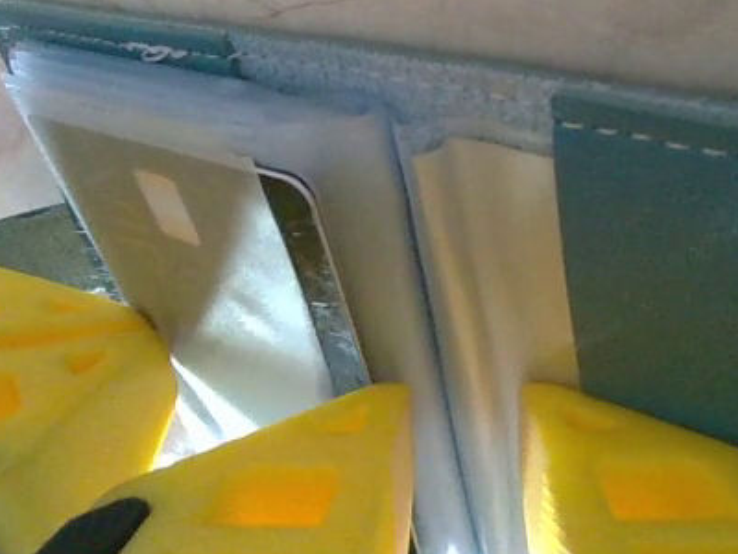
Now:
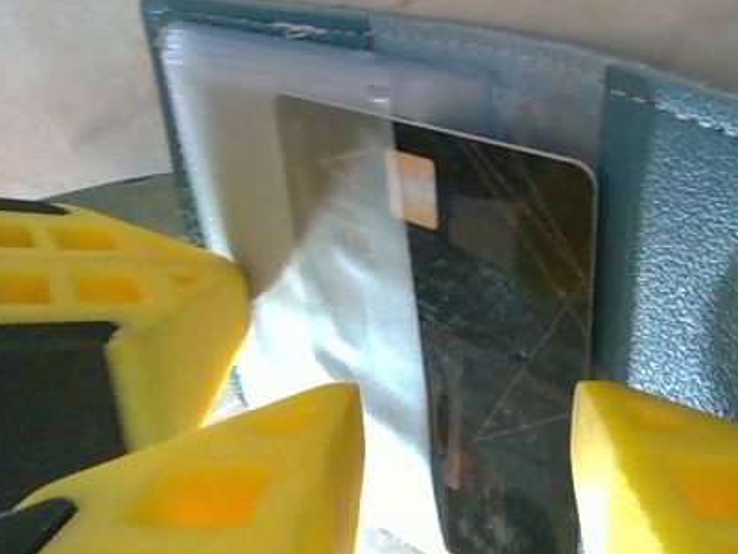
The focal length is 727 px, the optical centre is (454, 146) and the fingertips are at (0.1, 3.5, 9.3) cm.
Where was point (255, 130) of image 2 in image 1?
[125, 172]
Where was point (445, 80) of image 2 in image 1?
[328, 118]
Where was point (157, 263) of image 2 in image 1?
[45, 338]
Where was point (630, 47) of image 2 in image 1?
[558, 67]
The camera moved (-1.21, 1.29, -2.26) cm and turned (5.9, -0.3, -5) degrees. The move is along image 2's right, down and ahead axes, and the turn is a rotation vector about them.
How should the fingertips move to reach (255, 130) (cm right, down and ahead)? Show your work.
Same point in image 1: (125, 172)
Lens distortion: small
Corrected for the turn = (125, 172) rotated by (-5.9, 0.3, 5) degrees = (123, 218)
Disparity in x = 123 - 255 = -132 px
Pixels from centre = 123 - 454 = -331 px
Depth = (focal length × move right - pixels from centre × move ahead) / disparity = (727 × (-1.21) - (-331) × (-2.26)) / (-132) = (-879.67 - 748.06) / (-132) = -1627.73 / (-132) = 12.3 cm
Right of the camera = (x - centre x) × depth / focal length = (255 - 454) × 12.3 / 727 = -3.4 cm
Down from the camera = (y - centre y) × depth / focal length = (130 - 146) × 12.3 / 727 = -0.3 cm
Offset = (right, down, depth) - fingertips = (-3.4, -0.3, 12.3) - (0.1, 3.5, 9.3) = (-3.5, -3.8, 3.0) cm
Is that point where the fingertips would close? no
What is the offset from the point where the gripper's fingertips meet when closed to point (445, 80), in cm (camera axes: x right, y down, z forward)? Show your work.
Same point in image 1: (328, 118)
Lens distortion: small
Corrected for the turn = (328, 118) rotated by (-5.9, 0.3, 5) degrees = (331, 182)
Disparity in x = 331 - 445 = -114 px
Pixels from centre = 331 - 454 = -123 px
Depth = (focal length × move right - pixels from centre × move ahead) / disparity = (727 × (-1.21) - (-123) × (-2.26)) / (-114) = (-879.67 - 277.98) / (-114) = -1157.65 / (-114) = 10.2 cm
Right of the camera = (x - centre x) × depth / focal length = (445 - 454) × 10.2 / 727 = -0.1 cm
Down from the camera = (y - centre y) × depth / focal length = (80 - 146) × 10.2 / 727 = -0.9 cm
Offset = (right, down, depth) - fingertips = (-0.1, -0.9, 10.2) - (0.1, 3.5, 9.3) = (-0.2, -4.4, 0.9) cm
Is that point where the fingertips would close? no
